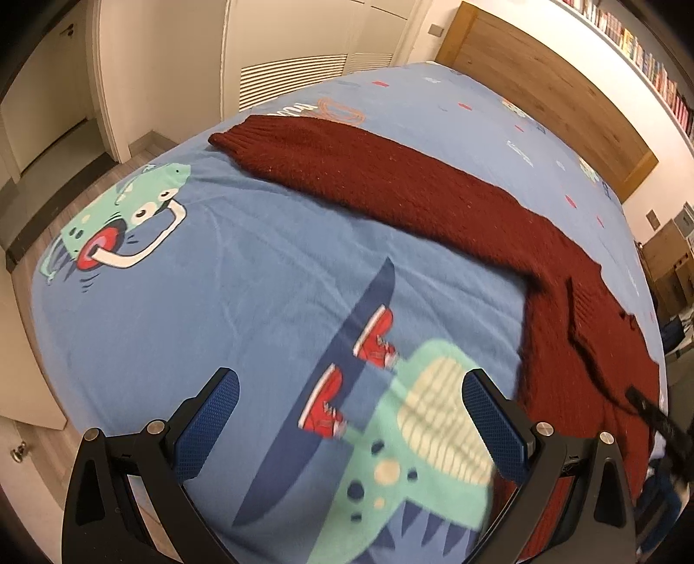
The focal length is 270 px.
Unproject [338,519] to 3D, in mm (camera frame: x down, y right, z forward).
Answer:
(151, -9, 131)

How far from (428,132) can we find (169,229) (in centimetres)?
43.0

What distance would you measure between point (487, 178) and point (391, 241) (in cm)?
26.7

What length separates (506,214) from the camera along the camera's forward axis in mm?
296

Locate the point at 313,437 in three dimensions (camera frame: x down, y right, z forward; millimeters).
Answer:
(95, -25, 157)

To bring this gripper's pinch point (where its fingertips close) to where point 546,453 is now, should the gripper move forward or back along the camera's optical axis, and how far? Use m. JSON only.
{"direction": "back", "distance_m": 0.081}

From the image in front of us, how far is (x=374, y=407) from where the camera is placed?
17.4 cm

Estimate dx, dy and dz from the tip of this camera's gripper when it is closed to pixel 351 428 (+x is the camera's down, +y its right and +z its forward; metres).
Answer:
(0.057, 0.000, 0.034)

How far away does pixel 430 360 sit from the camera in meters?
0.198

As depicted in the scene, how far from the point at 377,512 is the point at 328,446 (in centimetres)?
6.2

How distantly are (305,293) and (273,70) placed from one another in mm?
908

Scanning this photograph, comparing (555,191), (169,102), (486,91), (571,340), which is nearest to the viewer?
(571,340)

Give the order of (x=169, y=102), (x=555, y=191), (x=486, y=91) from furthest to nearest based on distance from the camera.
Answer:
(x=486, y=91) → (x=169, y=102) → (x=555, y=191)

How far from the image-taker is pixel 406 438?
16.7cm

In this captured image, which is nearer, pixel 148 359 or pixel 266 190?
pixel 148 359

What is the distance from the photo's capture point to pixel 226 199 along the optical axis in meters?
0.233

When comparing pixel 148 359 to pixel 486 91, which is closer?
pixel 148 359

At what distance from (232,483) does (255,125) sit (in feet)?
1.273

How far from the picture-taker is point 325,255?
0.225 metres

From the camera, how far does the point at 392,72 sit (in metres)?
0.628

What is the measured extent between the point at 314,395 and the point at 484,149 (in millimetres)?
536

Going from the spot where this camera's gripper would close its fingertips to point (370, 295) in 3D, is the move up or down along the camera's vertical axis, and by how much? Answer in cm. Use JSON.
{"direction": "up", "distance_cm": 3.2}

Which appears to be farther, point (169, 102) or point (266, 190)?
point (169, 102)

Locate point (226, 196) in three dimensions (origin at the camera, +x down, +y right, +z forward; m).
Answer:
(-0.095, -0.125, 0.235)

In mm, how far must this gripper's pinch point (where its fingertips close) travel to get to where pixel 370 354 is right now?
63

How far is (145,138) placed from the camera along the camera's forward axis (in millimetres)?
730

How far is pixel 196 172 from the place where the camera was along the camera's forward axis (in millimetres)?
245
